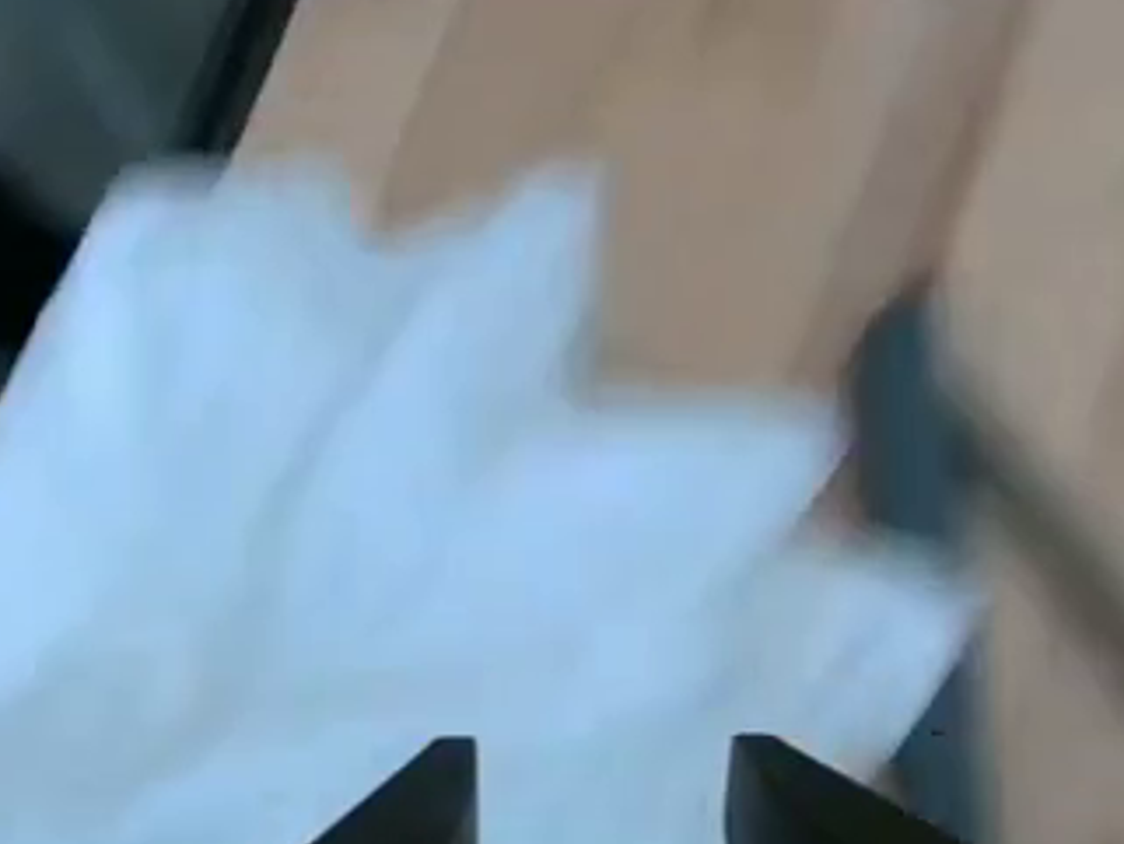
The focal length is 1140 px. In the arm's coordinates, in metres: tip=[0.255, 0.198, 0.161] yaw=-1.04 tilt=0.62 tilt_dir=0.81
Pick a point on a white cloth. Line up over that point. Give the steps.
White cloth: at (309, 548)
Spot straight below the gripper: (642, 808)
Gap right in the image ≈ -0.049 m
Gap up in the image ≈ 0.039 m
Image right, in the arm's axes = (cos(yaw), sin(yaw)) = (cos(-1.04), sin(-1.04)) = (0.506, -0.862)
Image up, in the arm's axes = (-sin(yaw), cos(yaw)) = (0.862, 0.506)
Move = gap right × image right + gap up × image up = -0.049 × (0.506, -0.862) + 0.039 × (0.862, 0.506) = (0.009, 0.062) m
Goal = tip + move = (0.255, 0.198) + (0.009, 0.062) = (0.264, 0.260) m
Distance to move = √(0.009² + 0.062²) = 0.063 m
Lined up before moving (within 0.02 m)? 0.063 ≥ 0.02, so no
